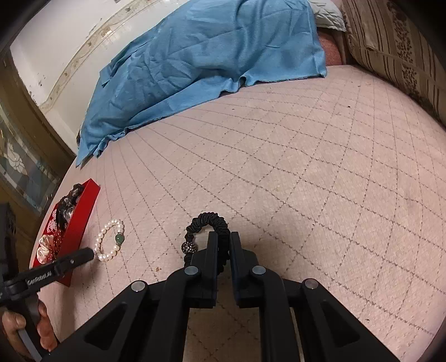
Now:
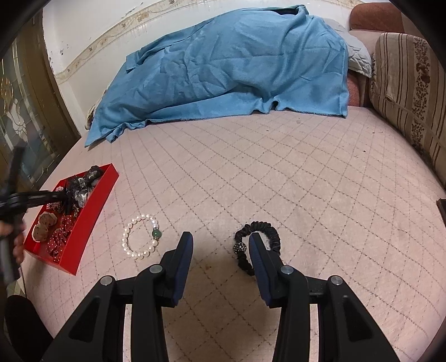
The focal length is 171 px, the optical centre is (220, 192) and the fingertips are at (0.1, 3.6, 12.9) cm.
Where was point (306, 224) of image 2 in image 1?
[267, 208]
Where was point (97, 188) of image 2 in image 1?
[79, 204]
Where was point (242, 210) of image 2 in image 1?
[195, 202]
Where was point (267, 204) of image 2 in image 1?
[222, 191]
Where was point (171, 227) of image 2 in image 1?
[133, 231]
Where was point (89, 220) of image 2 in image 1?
[75, 235]
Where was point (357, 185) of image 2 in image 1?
[342, 147]
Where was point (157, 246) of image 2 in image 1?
[119, 251]
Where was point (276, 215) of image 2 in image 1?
[231, 202]
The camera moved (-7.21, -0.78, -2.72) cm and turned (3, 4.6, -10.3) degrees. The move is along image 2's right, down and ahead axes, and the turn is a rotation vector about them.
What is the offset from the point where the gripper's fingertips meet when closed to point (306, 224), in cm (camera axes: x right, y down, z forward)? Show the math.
In image 1: (267, 208)
Lens distortion: too large to triangulate
Depth ~ 17.7 cm
Right of the camera ~ 10.0 cm
Down from the camera ~ 3.7 cm
From the fingertips = (right, down, depth) - fingertips = (10.0, 3.7, 17.7) - (0.1, 3.6, 12.9) = (9.9, 0.1, 4.8) cm
Between the fingers? no
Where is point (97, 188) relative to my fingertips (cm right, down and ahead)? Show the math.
In image 1: (79, 204)
Lens distortion: too large to triangulate
Depth ~ 25.7 cm
Right of the camera ~ -22.6 cm
Down from the camera ~ -0.8 cm
From the fingertips = (right, down, depth) - fingertips = (-22.6, -0.8, 25.7) - (0.1, 3.6, 12.9) = (-22.7, -4.4, 12.8) cm
Between the fingers? no
